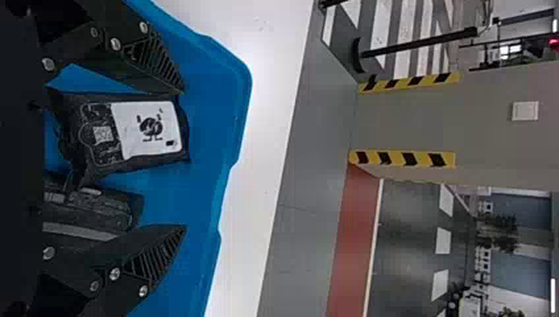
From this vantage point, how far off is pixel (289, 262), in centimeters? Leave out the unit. 186.3
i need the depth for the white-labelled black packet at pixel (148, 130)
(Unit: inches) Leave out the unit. 10.9
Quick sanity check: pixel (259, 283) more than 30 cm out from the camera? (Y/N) Y.
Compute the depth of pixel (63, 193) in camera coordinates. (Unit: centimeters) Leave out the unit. 23.9
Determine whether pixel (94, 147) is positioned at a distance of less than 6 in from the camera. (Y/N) N.
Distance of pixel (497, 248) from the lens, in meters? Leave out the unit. 10.585
